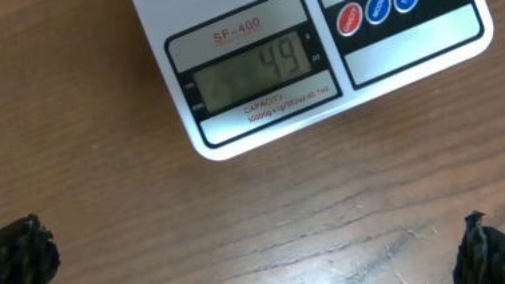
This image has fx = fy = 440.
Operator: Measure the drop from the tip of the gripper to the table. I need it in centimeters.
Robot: approx. 11.8 centimeters
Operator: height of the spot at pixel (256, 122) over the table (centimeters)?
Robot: approx. 1.5 centimeters
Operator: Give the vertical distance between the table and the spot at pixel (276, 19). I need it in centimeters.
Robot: approx. 2.0 centimeters
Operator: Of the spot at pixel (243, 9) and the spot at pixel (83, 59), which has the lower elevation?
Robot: the spot at pixel (83, 59)
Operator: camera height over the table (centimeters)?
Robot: approx. 21.5 centimeters
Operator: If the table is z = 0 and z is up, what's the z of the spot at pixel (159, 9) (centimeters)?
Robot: approx. 2.2 centimeters
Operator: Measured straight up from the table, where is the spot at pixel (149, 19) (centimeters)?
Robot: approx. 2.2 centimeters
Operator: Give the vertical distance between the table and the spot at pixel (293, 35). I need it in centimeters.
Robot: approx. 1.9 centimeters
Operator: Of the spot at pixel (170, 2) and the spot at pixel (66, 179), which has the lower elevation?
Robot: the spot at pixel (66, 179)
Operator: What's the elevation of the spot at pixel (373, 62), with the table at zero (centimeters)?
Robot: approx. 1.6 centimeters
